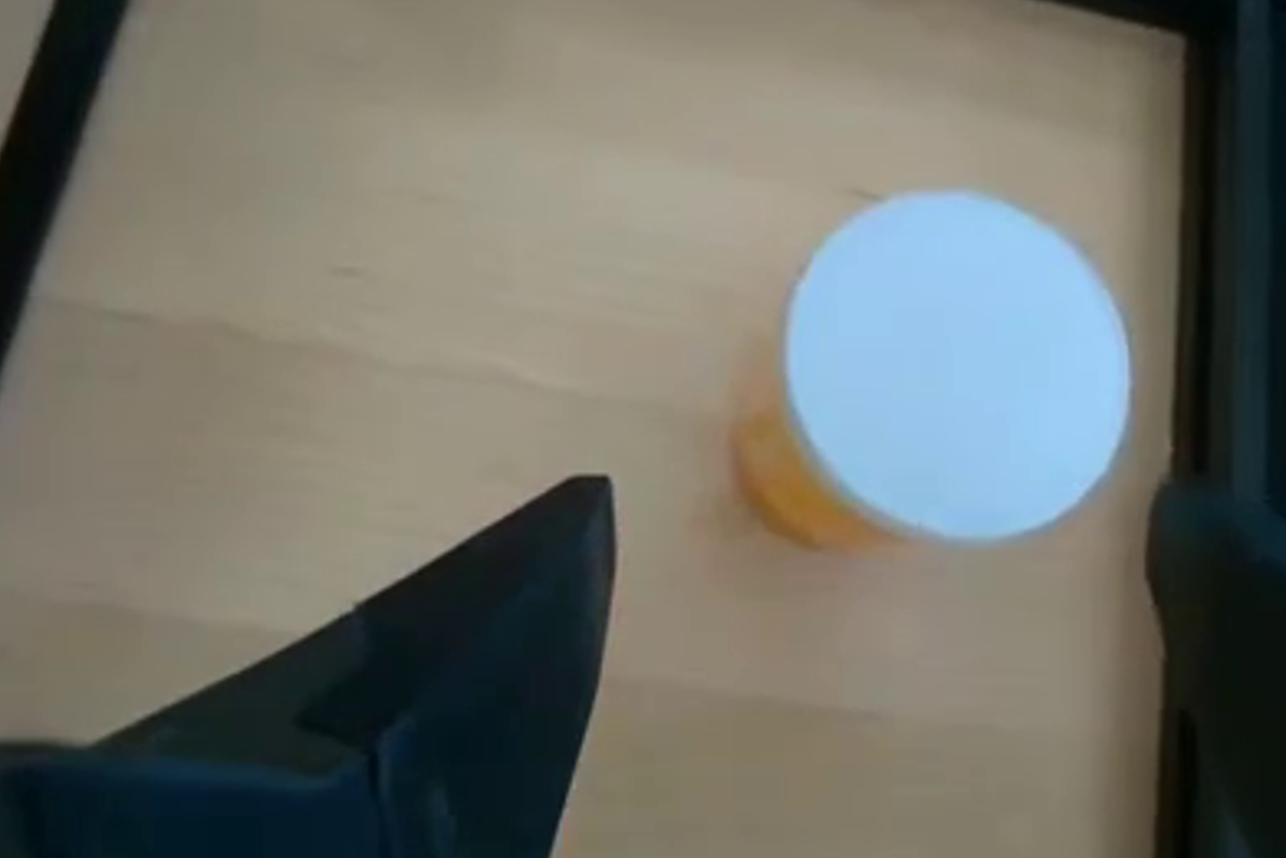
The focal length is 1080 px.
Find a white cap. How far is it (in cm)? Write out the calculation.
Pixel: (958, 340)
Opposite edges: (957, 192), (957, 540)
Size in pixels = 540 - 192 = 348 px
True size ≈ 4.4 cm
Depth = focal length * true size / size in pixels = 1080 * 4.4 / 348 = 13.7 cm
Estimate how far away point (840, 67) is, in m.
0.215
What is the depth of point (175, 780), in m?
0.043
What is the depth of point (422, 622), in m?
0.074
